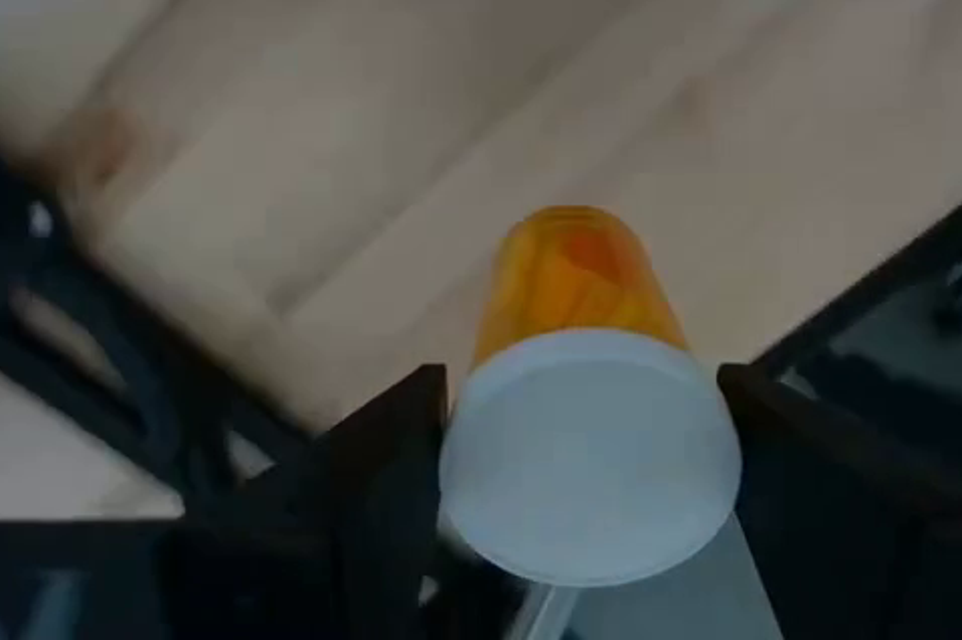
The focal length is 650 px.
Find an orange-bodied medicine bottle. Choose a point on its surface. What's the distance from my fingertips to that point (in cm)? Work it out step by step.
Where the fingertips would meet: pixel (588, 398), depth ≈ 11.0 cm
Orange-bodied medicine bottle: pixel (572, 399), depth ≈ 8.9 cm
Ahead = object depth - fingertip depth = 8.9 - 11.0 = -2.1 cm
Right of the fingertips ≈ -0.4 cm
Down from the fingertips ≈ -0.3 cm
Distance = sqrt(ahead^2 + right^2 + down^2) = sqrt((-2.1)^2 + (-0.4)^2 + (-0.3)^2) = 2.2 cm
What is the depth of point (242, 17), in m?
0.287
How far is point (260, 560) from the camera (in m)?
0.044
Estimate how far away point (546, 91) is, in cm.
30.8
